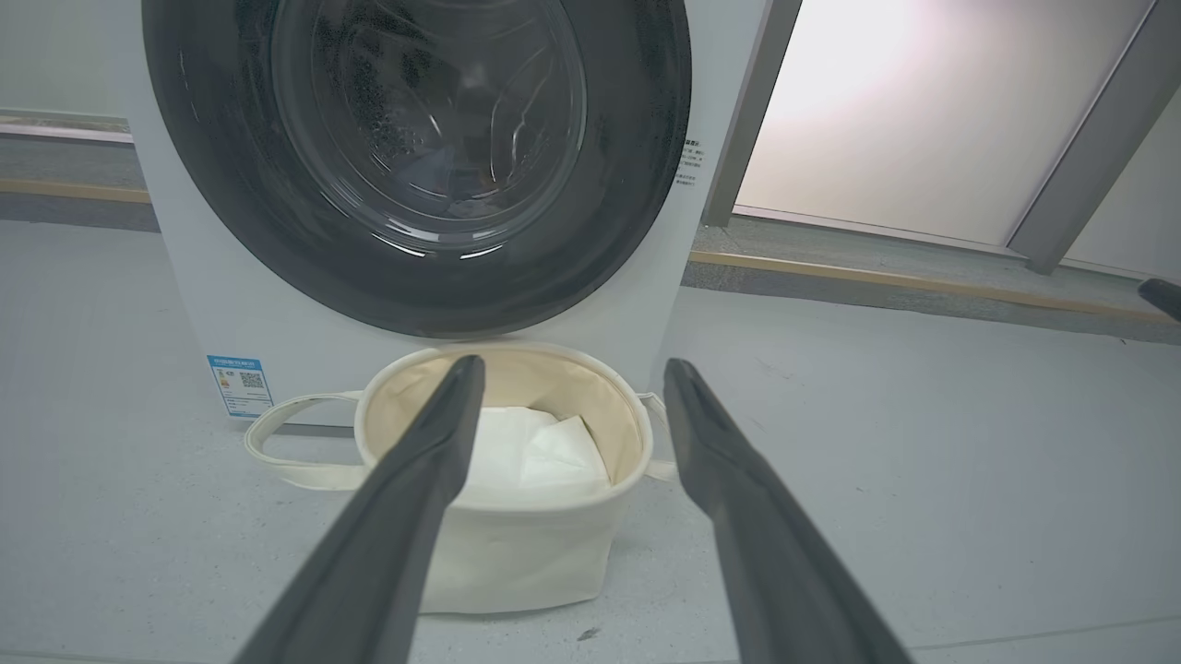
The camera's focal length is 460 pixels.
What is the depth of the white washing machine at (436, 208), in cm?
51.1
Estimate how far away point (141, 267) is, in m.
1.06
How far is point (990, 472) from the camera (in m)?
0.86
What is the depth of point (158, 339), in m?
0.85
